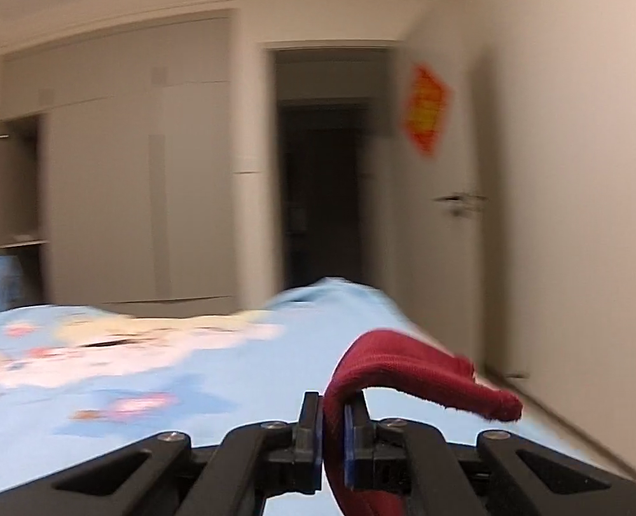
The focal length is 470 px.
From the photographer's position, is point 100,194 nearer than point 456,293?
No

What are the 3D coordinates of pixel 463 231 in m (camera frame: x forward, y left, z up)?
(2.093, -0.664, 0.126)

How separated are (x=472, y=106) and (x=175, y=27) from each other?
6.347ft

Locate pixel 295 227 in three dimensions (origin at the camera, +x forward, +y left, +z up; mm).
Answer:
(4134, 197, 265)

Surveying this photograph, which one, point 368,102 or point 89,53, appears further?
point 368,102

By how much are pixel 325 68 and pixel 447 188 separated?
6.028 feet

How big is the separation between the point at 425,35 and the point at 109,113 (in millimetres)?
1954

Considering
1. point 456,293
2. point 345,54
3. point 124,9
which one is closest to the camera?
point 456,293

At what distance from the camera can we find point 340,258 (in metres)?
4.222

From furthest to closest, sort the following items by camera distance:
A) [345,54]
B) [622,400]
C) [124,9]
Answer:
[345,54] > [124,9] > [622,400]

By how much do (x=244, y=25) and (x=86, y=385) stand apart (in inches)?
102.20

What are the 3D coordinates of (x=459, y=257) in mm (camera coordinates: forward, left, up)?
(2167, -668, 9)

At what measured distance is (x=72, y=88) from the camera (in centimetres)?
268.4

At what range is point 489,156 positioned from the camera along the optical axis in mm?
2516

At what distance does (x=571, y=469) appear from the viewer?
2.73 inches

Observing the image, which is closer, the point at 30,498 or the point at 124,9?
the point at 30,498

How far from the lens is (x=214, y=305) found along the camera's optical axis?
2.735 m

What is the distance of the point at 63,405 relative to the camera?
59.9 cm

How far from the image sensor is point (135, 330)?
1.112 metres

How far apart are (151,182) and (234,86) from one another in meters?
0.762

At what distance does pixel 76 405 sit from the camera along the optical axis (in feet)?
1.966

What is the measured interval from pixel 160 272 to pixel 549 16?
2.498m

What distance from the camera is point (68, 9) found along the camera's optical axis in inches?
104.39
